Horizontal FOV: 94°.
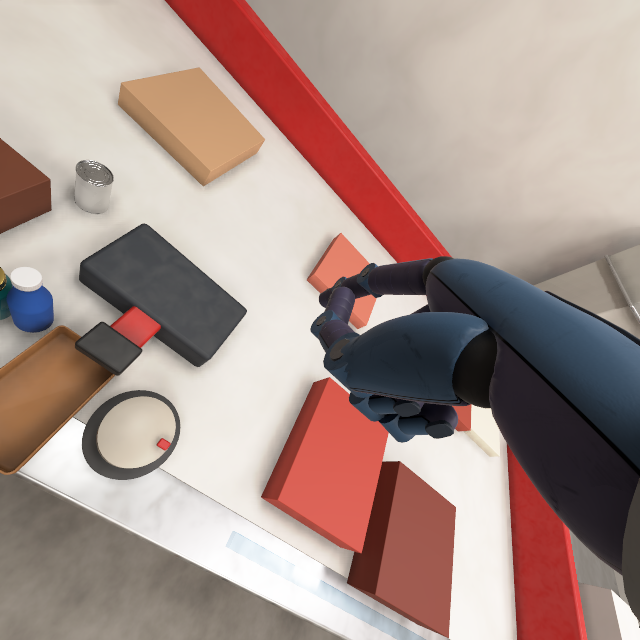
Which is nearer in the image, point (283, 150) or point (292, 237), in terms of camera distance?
point (292, 237)

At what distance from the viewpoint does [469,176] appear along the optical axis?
162.2 cm

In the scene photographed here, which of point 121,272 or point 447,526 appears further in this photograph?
point 447,526

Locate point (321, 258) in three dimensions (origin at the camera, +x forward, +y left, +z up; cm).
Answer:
(114.1, -0.6, 23.7)

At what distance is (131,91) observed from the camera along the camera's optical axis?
31.67 inches

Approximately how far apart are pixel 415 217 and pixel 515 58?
761 millimetres

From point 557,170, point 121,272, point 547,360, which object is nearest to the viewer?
point 547,360

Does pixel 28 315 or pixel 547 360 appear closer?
pixel 547 360

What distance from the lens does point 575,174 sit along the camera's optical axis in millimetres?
1455

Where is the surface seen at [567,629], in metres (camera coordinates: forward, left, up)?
(1.022, -0.854, -1.068)

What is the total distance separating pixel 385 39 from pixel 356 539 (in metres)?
1.963

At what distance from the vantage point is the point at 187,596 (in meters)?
1.284

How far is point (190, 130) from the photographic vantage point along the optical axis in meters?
0.887

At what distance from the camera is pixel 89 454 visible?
1.788 feet

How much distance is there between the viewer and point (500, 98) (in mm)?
1368

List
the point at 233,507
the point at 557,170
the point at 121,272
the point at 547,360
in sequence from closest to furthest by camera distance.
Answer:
the point at 547,360 → the point at 121,272 → the point at 233,507 → the point at 557,170

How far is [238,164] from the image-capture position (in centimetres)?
105.9

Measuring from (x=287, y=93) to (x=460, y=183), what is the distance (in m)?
1.041

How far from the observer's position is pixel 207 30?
114.7 cm

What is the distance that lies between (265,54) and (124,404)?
51.80 inches

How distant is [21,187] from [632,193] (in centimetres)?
226.4

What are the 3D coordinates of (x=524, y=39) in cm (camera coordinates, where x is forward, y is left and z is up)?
(122.2, -84.4, 115.7)

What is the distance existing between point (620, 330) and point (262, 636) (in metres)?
2.029
